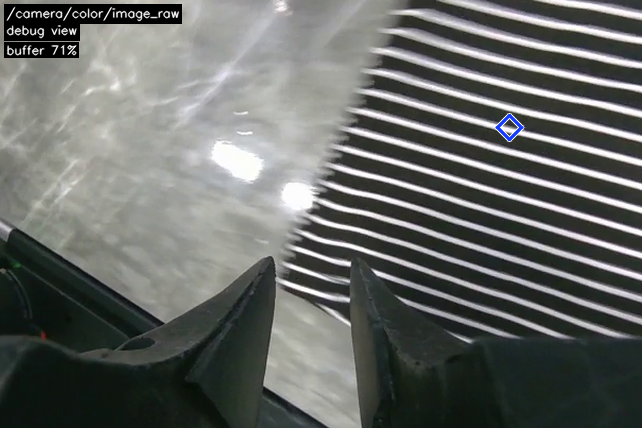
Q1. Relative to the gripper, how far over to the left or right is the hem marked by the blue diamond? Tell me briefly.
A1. Approximately 9.1 centimetres to the right.

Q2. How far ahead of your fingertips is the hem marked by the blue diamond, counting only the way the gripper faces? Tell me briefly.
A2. About 7.8 centimetres.

